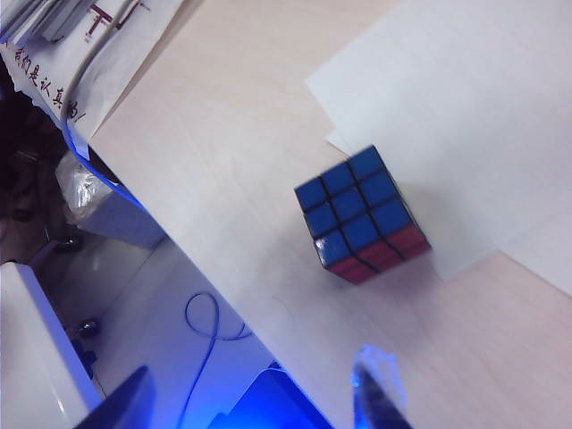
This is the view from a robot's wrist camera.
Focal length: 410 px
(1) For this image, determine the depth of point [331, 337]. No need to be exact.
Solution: Roughly 28 centimetres
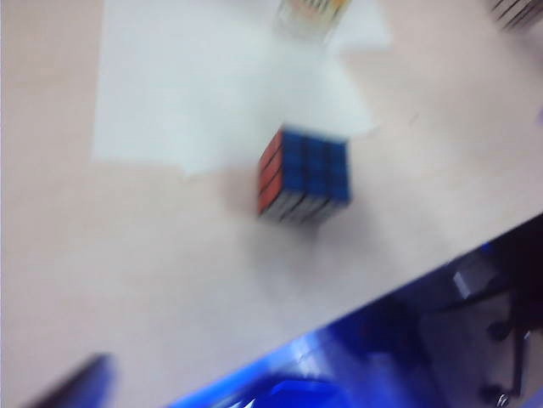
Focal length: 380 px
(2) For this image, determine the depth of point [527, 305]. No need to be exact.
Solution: Roughly 91 centimetres
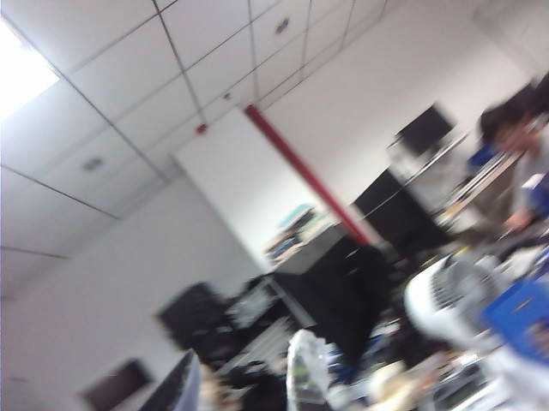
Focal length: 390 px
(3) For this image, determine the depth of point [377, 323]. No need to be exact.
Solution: Roughly 137 centimetres
